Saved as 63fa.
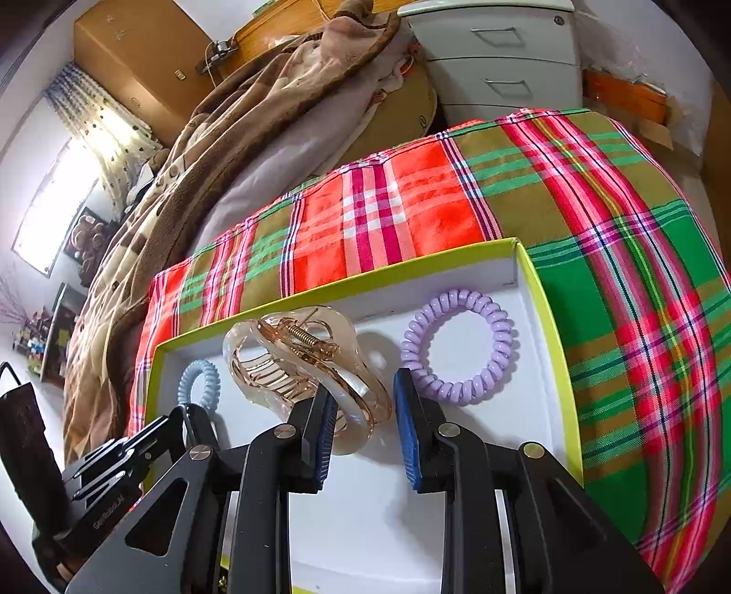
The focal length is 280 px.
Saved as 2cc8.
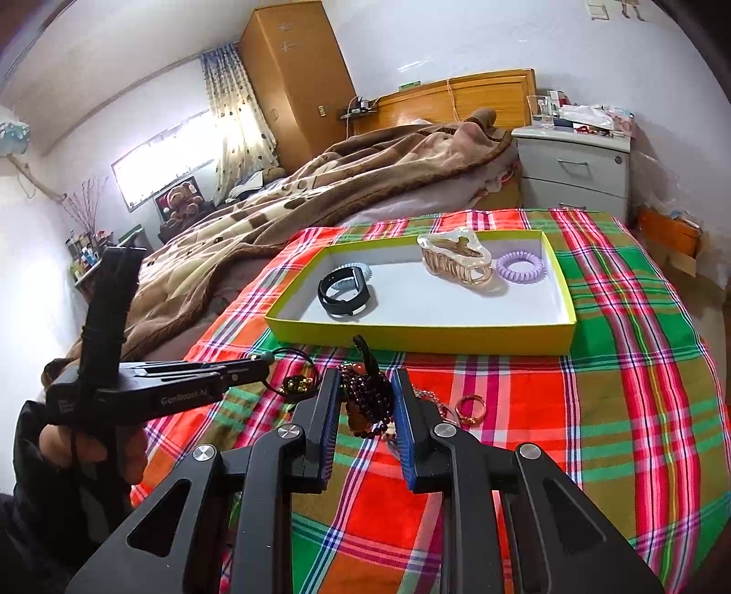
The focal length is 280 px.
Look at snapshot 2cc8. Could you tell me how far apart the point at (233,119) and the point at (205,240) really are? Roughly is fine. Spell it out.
one thousand seven hundred fifty-six millimetres

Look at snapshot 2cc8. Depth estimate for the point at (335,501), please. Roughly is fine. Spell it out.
one hundred forty-four millimetres

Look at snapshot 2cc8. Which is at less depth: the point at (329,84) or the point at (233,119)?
the point at (329,84)

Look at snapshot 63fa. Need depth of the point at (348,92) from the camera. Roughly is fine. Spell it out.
four hundred twenty-three millimetres

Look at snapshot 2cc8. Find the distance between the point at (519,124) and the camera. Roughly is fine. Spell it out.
nine hundred six millimetres

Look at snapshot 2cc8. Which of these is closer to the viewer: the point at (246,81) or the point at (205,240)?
the point at (205,240)

